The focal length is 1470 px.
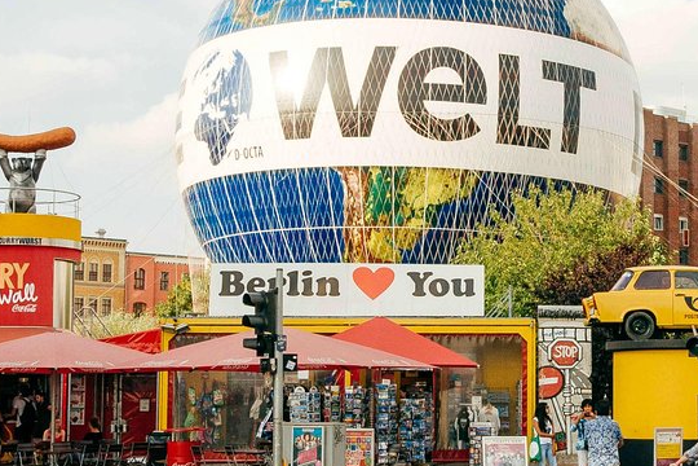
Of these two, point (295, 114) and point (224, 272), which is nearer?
point (224, 272)

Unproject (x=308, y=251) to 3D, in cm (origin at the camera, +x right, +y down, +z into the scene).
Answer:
(-166, 77, 5994)

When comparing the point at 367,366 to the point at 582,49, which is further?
the point at 582,49

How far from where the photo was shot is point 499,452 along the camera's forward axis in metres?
23.2

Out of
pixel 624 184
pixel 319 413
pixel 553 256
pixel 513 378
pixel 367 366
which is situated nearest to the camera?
pixel 367 366

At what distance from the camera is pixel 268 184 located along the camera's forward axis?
60729 millimetres

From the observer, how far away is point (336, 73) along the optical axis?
59.1 metres

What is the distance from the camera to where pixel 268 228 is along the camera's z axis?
2411 inches

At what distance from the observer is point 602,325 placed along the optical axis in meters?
33.1

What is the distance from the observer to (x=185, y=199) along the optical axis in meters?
67.4

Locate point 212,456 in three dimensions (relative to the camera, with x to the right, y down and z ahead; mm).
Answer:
(-3357, 5489, 36051)

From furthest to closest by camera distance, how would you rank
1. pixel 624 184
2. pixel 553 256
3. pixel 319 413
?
pixel 624 184, pixel 553 256, pixel 319 413

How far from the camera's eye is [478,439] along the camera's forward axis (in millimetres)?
32899

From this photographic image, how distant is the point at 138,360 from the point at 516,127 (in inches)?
1392

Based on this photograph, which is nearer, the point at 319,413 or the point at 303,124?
the point at 319,413

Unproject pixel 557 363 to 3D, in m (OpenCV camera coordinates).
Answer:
(4.99, 3.10, 35.01)

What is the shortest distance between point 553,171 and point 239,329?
2912 cm

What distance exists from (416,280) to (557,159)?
26.2 meters

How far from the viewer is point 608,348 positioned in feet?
94.5

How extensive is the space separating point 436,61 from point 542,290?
11.2 meters

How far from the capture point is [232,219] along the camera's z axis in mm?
62991

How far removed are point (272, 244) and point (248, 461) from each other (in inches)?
1330

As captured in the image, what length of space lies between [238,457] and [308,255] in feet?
99.8
